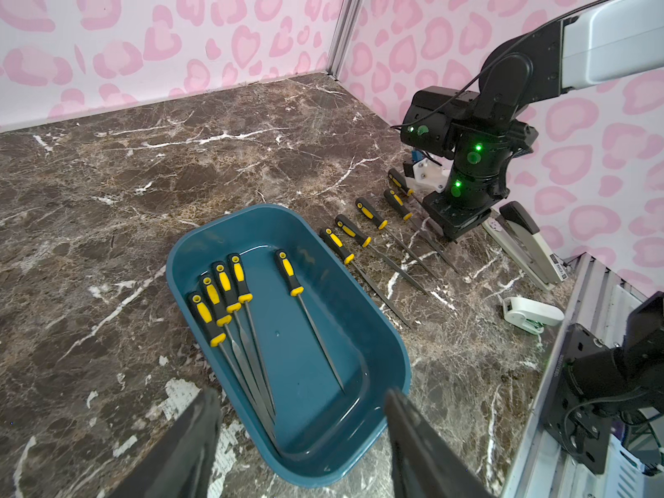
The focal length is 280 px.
Question: Who is nearer to the camera, the point at (178,343) or the point at (545,379)?
A. the point at (545,379) B. the point at (178,343)
Answer: B

Question: distance from camera to the point at (227,337)?
A. 79.5 cm B. 48.2 cm C. 29.2 cm D. 131.3 cm
Answer: C

Question: Report the point-to-point distance between the point at (18,280) and the point at (442,370).
A. 48.7 cm B. 89.6 cm
Answer: A

Question: Tell me the distance from the viewpoint to the point at (45,118).
A. 18.7 cm B. 37.6 cm
Answer: B

Question: distance camera the point at (246,233)
A. 33.5 cm B. 19.4 cm
Answer: A

Question: At what distance from the camera does the point at (18,280) appear?
A. 17.1 cm B. 11.7 cm C. 25.2 cm D. 7.9 cm
Answer: C

Question: In this picture, how far from the camera is the point at (442,370)?
A. 114.1 cm B. 36.7 cm C. 53.6 cm D. 78.2 cm
Answer: B

